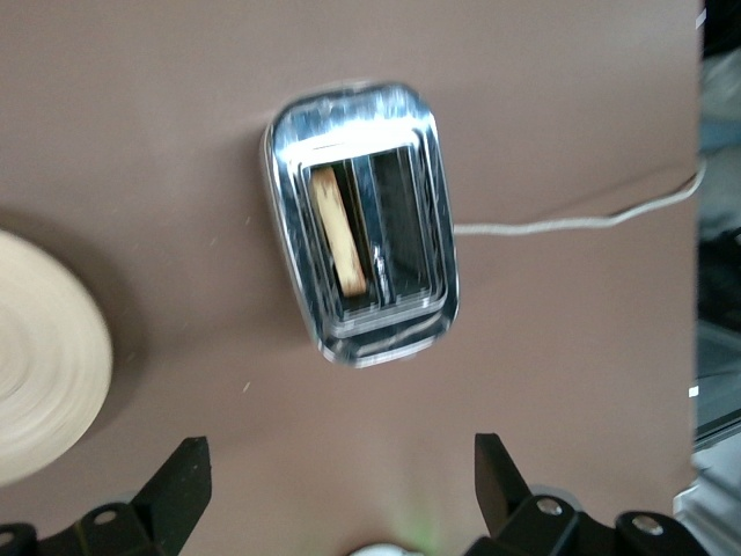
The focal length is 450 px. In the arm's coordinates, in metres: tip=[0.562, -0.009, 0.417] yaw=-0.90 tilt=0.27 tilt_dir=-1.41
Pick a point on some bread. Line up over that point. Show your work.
Bread: at (338, 244)
Going straight down, the gripper lands at: (292, 282)
Error right in the image ~ 0.040 m
Error up in the image ~ 0.032 m
Image right, in the arm's axes = (cos(yaw), sin(yaw)) = (cos(-0.90), sin(-0.90)) = (0.622, -0.783)
Image up, in the arm's axes = (-sin(yaw), cos(yaw)) = (0.783, 0.622)
Move = error right * image right + error up * image up = 0.040 * (0.622, -0.783) + 0.032 * (0.783, 0.622) = (0.050, -0.011) m
Goal = tip + move = (0.562, -0.009) + (0.050, -0.011) = (0.612, -0.020) m
Distance to move = sqrt(0.050**2 + (-0.011)**2) = 0.051 m
Lined up already (within 0.02 m)? 0.051 >= 0.02, so no
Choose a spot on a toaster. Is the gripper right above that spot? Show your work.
Toaster: at (353, 337)
Going straight down, the gripper lands at: (292, 282)
Error right in the image ~ 0.053 m
Error up in the image ~ -0.056 m
Image right, in the arm's axes = (cos(yaw), sin(yaw)) = (cos(-0.90), sin(-0.90)) = (0.622, -0.783)
Image up, in the arm's axes = (-sin(yaw), cos(yaw)) = (0.783, 0.622)
Move = error right * image right + error up * image up = 0.053 * (0.622, -0.783) + (-0.056) * (0.783, 0.622) = (-0.011, -0.076) m
Goal = tip + move = (0.562, -0.009) + (-0.011, -0.076) = (0.551, -0.085) m
Distance to move = sqrt((-0.011)**2 + (-0.076)**2) = 0.077 m
Lined up (within 0.02 m)? 0.077 >= 0.02, so no
